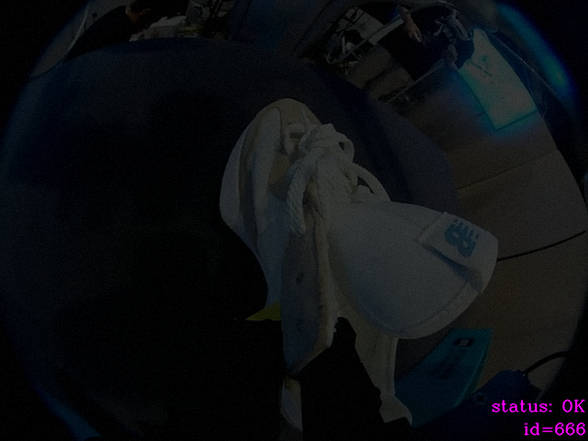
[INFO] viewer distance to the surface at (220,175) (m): 0.186
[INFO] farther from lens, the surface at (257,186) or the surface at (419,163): surface at (419,163)
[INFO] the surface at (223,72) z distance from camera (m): 0.216
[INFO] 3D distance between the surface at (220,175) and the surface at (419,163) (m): 0.479
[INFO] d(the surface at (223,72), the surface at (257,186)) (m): 0.249
